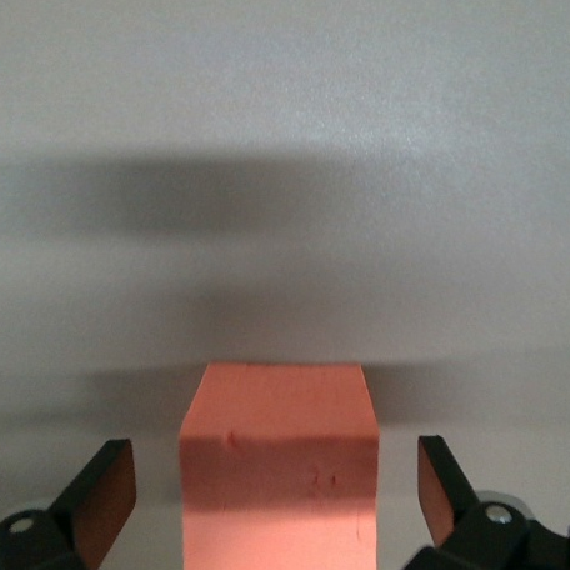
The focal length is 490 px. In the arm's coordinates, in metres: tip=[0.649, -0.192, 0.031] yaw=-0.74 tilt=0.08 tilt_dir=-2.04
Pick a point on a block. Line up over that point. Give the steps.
Block: at (278, 466)
Spot straight below the gripper: (277, 450)
Offset right in the picture: about 0.001 m
Offset up in the picture: about 0.005 m (as if seen from straight overhead; perspective puts the point's pixel below the landing spot)
Picture right, in the arm's axes = (cos(yaw), sin(yaw)) = (cos(-0.74), sin(-0.74)) = (0.738, -0.674)
Picture up, in the arm's axes = (-sin(yaw), cos(yaw)) = (0.674, 0.738)
Move = offset right * picture right + offset up * picture up = 0.001 * (0.738, -0.674) + 0.005 * (0.674, 0.738) = (0.004, 0.003) m
Target = tip + move = (0.649, -0.192) + (0.004, 0.003) = (0.653, -0.189) m
Distance to move = sqrt(0.004^2 + 0.003^2) = 0.005 m
Lined up already (within 0.02 m)? 0.005 < 0.02, so yes
